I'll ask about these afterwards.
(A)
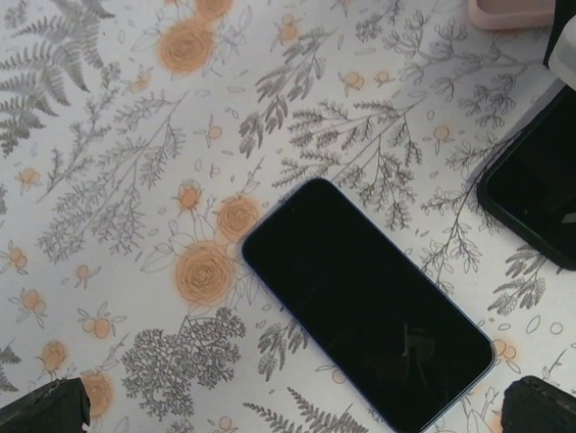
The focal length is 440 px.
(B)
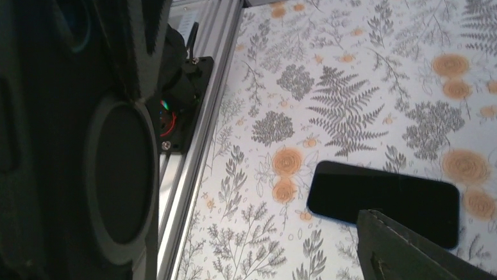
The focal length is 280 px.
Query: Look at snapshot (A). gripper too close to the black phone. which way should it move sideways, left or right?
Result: Left.
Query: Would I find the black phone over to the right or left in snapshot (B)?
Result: Right.
